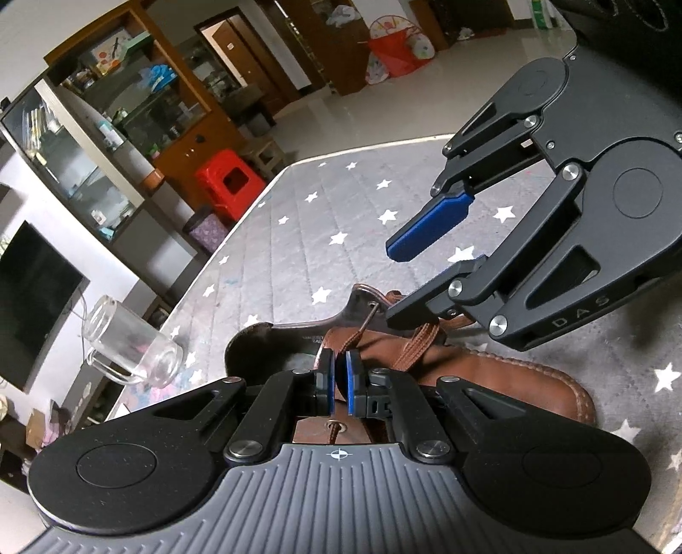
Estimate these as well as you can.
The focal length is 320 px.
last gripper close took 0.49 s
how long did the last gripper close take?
The last gripper close took 0.49 s.
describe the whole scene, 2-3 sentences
A brown shoe with laces sits on a grey quilted surface printed with white stars, with one black gripper in the foreground and another reaching in from the right. A clear glass mug stands near the left edge of the surface. Behind it is a tilted view of a room with wooden and glass-front cabinets, a dark TV screen, a red plastic stool and a tiled floor.
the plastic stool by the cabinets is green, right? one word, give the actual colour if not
Red
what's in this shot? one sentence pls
Two black grippers with blue fingertip pads are at a brown lace-up shoe on a grey cover with white stars.
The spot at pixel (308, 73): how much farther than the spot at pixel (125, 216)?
My estimate is 100.2 inches.
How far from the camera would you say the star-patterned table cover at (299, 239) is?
That's 17.2 inches.
